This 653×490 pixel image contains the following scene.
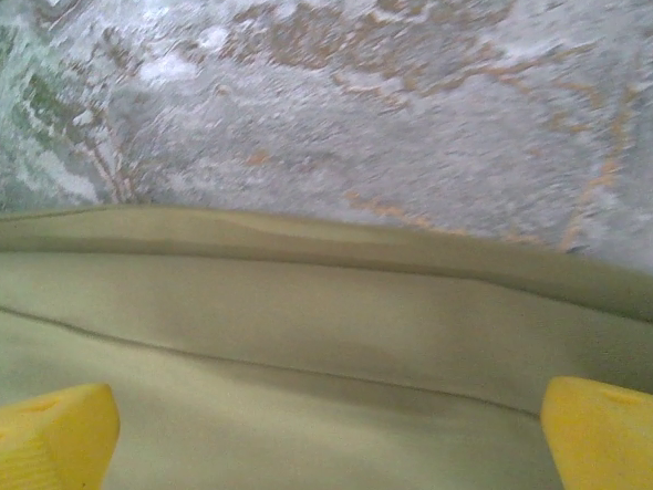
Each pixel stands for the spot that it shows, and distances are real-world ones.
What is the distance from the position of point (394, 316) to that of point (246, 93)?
0.374 ft

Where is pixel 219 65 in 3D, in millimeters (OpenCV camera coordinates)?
(-48, -81, 194)

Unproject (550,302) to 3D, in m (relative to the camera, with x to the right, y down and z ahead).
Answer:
(0.066, 0.017, 0.126)

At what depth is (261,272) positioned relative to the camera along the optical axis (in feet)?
0.579

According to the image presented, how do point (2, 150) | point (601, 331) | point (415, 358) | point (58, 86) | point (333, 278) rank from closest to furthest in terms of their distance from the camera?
point (601, 331)
point (415, 358)
point (333, 278)
point (58, 86)
point (2, 150)

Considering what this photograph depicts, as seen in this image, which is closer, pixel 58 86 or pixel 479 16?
pixel 479 16

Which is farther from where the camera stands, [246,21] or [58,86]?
[58,86]

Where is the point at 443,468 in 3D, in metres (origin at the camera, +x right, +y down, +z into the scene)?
(0.036, 0.070, 0.135)

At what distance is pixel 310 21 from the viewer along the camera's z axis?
0.174 m

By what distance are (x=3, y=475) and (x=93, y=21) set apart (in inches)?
9.85

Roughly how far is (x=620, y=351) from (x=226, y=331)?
0.447 ft

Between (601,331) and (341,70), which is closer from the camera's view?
(601,331)

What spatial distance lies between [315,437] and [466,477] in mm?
53

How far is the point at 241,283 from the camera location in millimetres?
179

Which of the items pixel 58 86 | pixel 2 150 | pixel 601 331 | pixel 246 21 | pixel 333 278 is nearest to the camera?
pixel 601 331

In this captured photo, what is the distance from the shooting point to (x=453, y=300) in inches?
5.45

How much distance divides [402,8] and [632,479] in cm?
15.4

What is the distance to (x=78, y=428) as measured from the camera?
81 millimetres

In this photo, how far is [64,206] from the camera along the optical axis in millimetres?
236

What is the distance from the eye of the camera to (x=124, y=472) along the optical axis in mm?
200

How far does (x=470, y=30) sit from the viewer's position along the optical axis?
0.476ft

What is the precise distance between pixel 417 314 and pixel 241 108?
114 mm

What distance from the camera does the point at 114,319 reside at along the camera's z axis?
20.8 cm
